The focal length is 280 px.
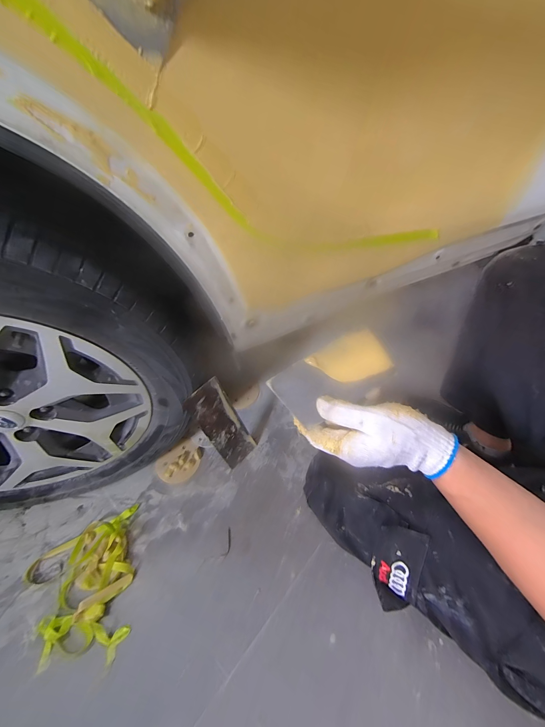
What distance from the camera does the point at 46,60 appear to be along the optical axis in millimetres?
209

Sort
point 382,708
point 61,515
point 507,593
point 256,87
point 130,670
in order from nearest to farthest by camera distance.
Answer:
point 256,87 < point 507,593 < point 382,708 < point 130,670 < point 61,515

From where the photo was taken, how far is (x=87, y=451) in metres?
0.609

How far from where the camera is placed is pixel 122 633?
53.7cm

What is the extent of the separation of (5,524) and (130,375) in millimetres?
548

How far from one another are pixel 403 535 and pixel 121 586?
22.29 inches

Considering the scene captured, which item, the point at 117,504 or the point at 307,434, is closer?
the point at 307,434

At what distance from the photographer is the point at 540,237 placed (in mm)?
630

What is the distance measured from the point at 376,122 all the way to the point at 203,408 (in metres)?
0.549

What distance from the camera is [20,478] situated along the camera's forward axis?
0.577m

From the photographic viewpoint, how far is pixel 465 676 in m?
0.502

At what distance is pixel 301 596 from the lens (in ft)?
1.893

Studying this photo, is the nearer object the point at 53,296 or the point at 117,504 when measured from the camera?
the point at 53,296

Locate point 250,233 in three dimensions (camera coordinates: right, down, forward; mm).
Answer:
(-27, -161, 354)

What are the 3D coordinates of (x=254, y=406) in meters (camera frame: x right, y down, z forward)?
(-0.055, 0.130, 0.850)

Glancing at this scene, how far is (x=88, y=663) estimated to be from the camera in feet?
1.763

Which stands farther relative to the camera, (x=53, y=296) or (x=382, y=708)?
(x=382, y=708)

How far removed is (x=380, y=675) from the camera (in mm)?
497

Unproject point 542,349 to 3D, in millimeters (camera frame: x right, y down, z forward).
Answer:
(371, -20, 390)

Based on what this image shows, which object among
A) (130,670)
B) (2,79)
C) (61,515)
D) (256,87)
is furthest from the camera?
(61,515)

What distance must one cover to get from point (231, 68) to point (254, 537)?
0.759 metres

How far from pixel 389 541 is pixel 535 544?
0.509ft
